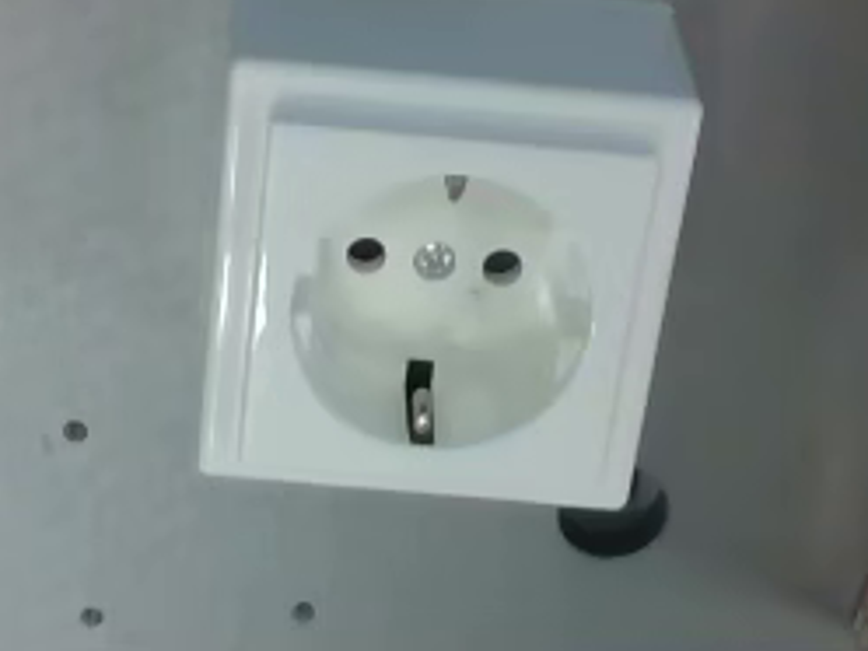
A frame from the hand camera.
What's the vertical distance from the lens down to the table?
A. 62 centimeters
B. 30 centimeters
B
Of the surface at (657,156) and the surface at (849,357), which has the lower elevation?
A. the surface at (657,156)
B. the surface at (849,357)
B
